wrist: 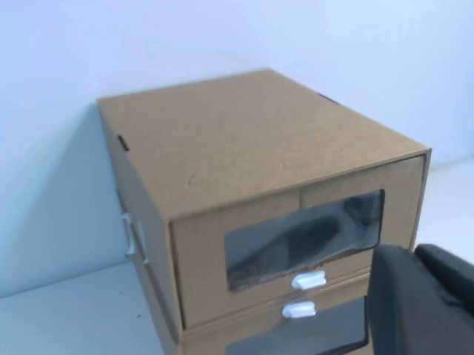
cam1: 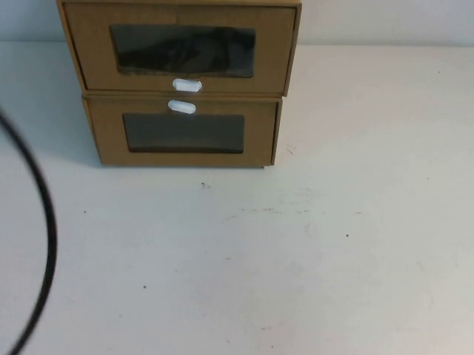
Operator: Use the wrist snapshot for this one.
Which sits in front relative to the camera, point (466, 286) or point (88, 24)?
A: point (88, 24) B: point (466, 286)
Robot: B
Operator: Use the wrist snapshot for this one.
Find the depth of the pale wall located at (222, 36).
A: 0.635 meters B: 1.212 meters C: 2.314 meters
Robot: A
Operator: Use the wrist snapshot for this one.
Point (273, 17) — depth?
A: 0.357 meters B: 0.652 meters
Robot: B
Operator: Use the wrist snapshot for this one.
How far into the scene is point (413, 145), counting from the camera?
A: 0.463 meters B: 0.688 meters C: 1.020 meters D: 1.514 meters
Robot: A
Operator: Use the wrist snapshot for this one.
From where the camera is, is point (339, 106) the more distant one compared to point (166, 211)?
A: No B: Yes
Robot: B
